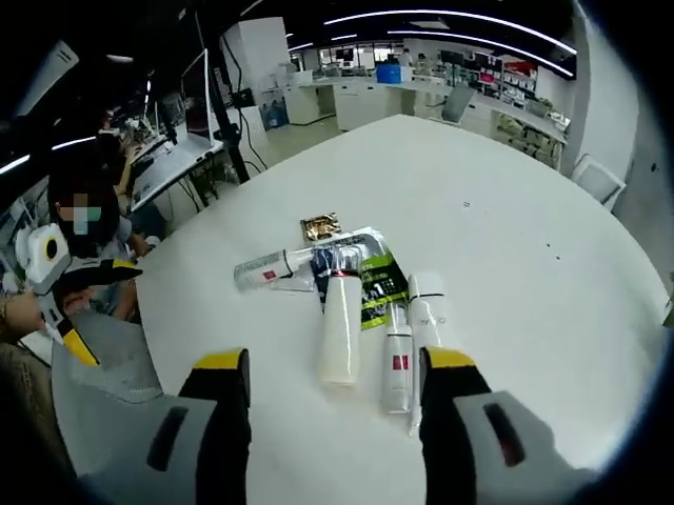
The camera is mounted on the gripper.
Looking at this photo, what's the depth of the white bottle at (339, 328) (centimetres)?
21.1 cm
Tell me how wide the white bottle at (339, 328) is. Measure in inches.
1.5 in
